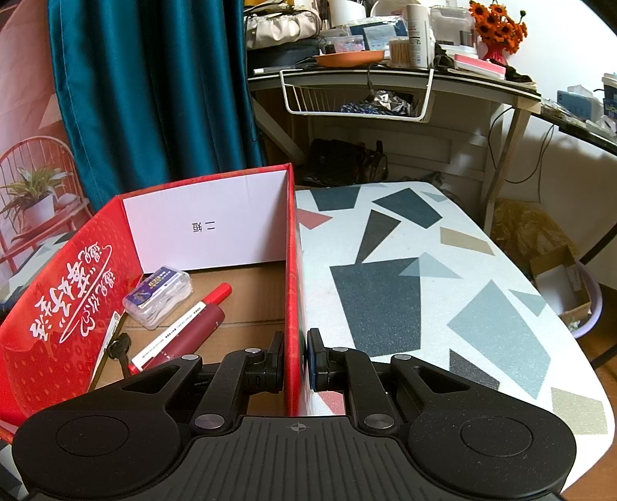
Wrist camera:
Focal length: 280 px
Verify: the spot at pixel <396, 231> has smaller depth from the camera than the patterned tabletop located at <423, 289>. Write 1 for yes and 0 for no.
0
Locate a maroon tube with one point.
<196, 331>
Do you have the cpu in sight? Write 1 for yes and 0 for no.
0
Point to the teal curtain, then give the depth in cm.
<154, 96>, 47.7 cm
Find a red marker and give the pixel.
<216, 296>
